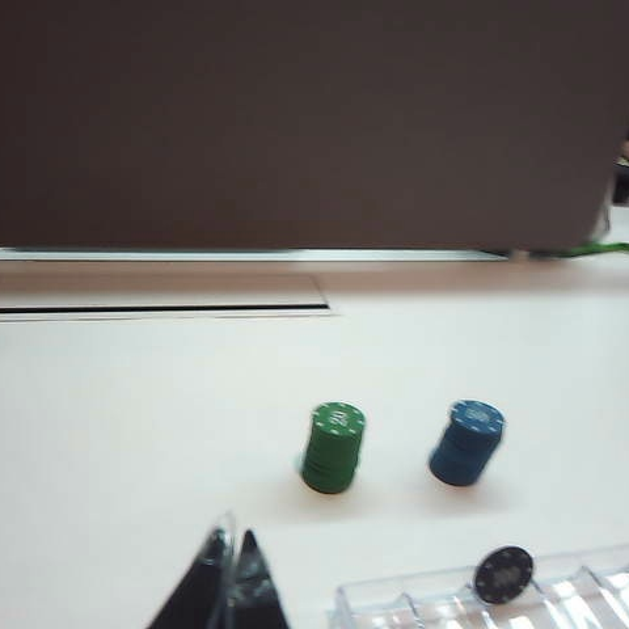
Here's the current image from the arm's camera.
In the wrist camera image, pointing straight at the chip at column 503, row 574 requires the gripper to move down.
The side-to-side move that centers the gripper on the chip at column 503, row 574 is 5.2 inches right.
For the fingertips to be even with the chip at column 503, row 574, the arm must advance 6.6 inches.
